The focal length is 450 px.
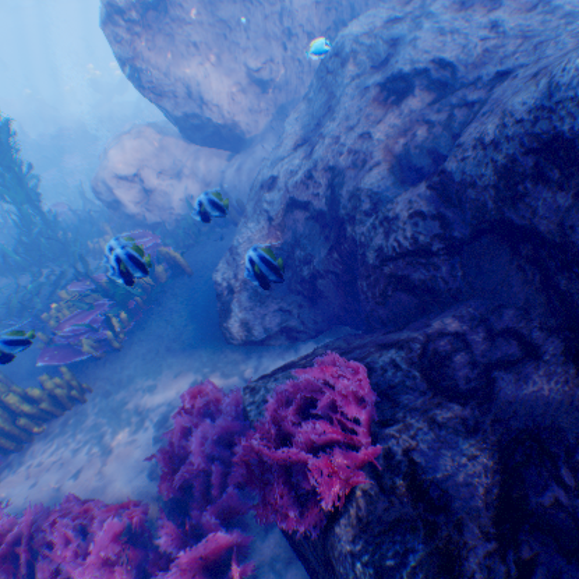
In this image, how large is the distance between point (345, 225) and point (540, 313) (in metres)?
2.83

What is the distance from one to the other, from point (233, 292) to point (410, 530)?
4749 millimetres

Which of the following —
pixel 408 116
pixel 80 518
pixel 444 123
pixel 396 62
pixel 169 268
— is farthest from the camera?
pixel 169 268

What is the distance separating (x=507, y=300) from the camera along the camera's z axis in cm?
424

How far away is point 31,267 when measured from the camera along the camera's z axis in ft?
36.0

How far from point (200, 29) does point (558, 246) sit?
416 inches

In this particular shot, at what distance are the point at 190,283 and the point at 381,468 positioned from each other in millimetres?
6094

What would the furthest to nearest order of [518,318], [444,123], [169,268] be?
[169,268] > [444,123] > [518,318]

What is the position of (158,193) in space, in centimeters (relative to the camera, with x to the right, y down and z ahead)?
(-323, -239, 1144)

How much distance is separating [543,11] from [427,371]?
15.7 feet

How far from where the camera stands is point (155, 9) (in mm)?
10730

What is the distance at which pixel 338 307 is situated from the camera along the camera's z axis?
21.4 feet

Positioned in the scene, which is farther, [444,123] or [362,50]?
[362,50]

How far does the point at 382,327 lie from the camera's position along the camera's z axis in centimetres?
512

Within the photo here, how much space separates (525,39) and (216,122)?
7415 millimetres

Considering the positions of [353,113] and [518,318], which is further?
[353,113]

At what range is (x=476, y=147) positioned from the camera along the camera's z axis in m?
4.26

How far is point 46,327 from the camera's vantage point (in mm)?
9390

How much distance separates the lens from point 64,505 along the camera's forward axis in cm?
510

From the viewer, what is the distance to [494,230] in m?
4.24

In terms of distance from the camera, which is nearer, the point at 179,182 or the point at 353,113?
the point at 353,113

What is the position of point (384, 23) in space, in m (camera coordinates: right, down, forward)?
(1.65, -4.56, 7.65)

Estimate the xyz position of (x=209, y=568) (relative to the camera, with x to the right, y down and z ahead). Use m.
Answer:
(-0.73, 2.60, 4.16)
